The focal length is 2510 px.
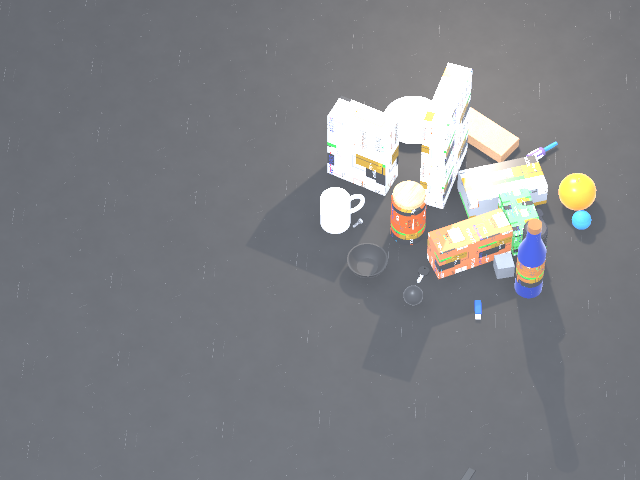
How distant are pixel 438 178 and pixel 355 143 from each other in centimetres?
19.7

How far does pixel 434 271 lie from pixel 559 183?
1.224ft

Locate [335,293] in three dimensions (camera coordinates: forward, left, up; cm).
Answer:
(544.3, -3.4, -11.6)

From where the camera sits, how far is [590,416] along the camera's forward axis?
5.257m

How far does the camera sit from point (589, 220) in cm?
551.3

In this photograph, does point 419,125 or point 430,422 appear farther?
point 419,125

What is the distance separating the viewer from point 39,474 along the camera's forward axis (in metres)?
5.183

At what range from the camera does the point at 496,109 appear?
5.737 metres

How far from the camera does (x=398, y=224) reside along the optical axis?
545.8 centimetres

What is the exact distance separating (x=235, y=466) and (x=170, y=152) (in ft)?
2.744

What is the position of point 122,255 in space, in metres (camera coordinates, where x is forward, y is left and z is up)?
(5.505, 0.433, -0.034)

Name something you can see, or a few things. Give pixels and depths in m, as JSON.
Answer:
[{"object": "ball", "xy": [413, 295], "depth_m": 5.391}]

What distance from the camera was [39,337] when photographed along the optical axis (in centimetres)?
538.1

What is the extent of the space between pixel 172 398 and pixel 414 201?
2.203ft

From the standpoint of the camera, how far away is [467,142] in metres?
5.643

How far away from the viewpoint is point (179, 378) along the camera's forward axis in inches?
209.36

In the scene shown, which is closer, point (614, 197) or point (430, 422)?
point (430, 422)
